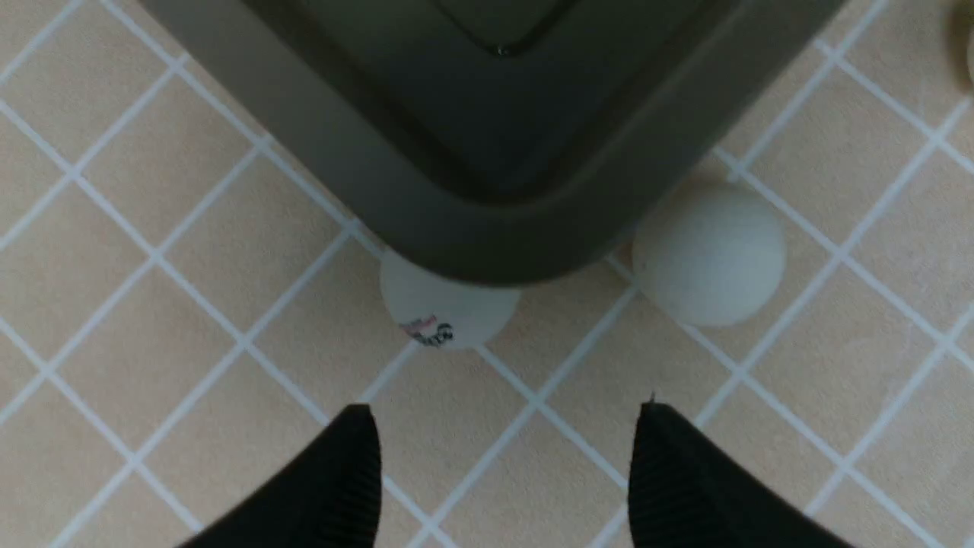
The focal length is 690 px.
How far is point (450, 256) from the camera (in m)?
0.13
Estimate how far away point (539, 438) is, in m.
0.21
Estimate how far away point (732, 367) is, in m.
0.21
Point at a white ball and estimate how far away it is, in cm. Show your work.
Position in the image: (447, 313)
Opposite edges: (381, 289), (502, 327)
Size in the image = sqrt((502 - 381)^2 + (327 - 289)^2) = 127 px
True size ≈ 4.1 cm
Distance = focal length * true size / size in the image = 690 * 4.1 / 127 = 22.3 cm
